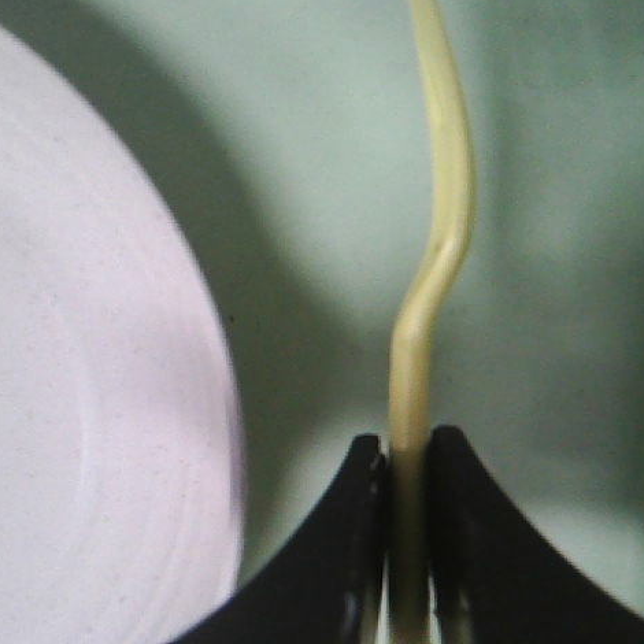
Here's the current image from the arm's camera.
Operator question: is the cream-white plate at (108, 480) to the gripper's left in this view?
Yes
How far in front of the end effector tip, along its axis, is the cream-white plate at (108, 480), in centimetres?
3.0
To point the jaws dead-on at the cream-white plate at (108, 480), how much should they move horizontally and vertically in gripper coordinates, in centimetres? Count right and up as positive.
-6.9, -2.1
